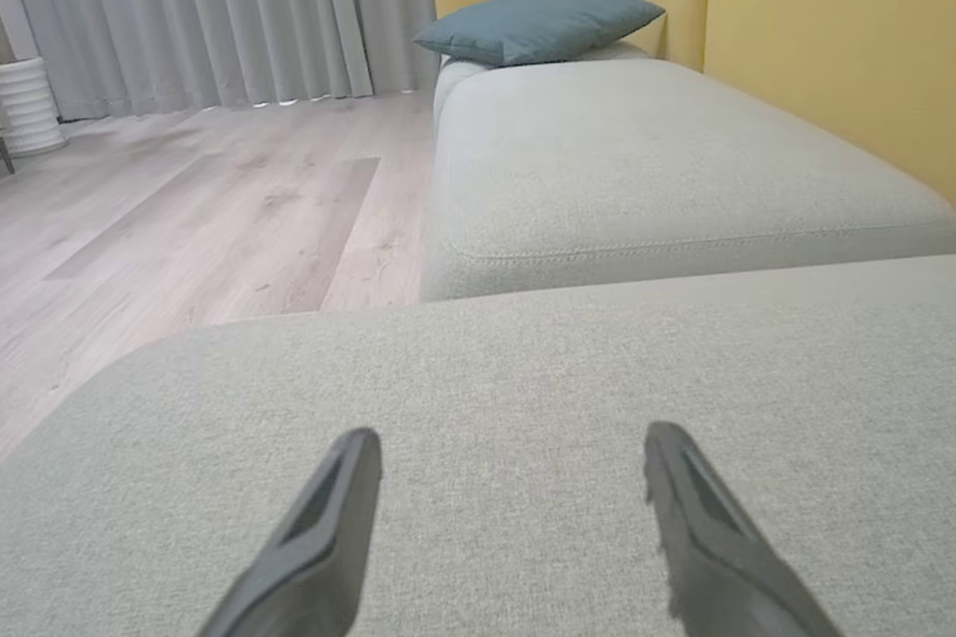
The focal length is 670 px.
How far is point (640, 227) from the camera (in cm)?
65.5
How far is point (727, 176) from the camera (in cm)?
71.1
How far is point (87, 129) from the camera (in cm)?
327.2
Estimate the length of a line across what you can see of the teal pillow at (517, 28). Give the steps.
Actual size ≈ 64.2 cm
Edge pixels: (417, 43), (662, 8)
Size in the image = √((662 − 417)² + (43 − 8)²) = 247 px
